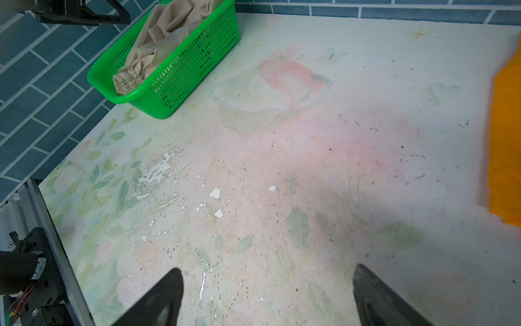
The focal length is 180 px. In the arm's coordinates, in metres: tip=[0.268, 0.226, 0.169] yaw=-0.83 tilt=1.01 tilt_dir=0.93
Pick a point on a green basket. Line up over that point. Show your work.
Green basket: at (163, 91)
Spot straight below the gripper: (298, 276)
Offset right in the picture ~ -0.249 m
Offset up in the picture ~ 0.331 m
Picture right, in the arm's axes = (cos(yaw), sin(yaw)) = (cos(-0.83), sin(-0.83)) = (0.675, -0.738)
Picture up, in the arm's axes = (-sin(yaw), cos(yaw)) = (0.738, 0.675)
Move = offset right * picture right + offset up * picture up = -0.249 * (0.675, -0.738) + 0.331 * (0.738, 0.675) = (0.076, 0.407) m
Target = tip + move = (0.268, 0.226) + (0.076, 0.407) = (0.344, 0.633) m
Length of the move = sqrt(0.076**2 + 0.407**2) = 0.414 m
Lined up already (within 0.02 m)? 0.414 >= 0.02, so no
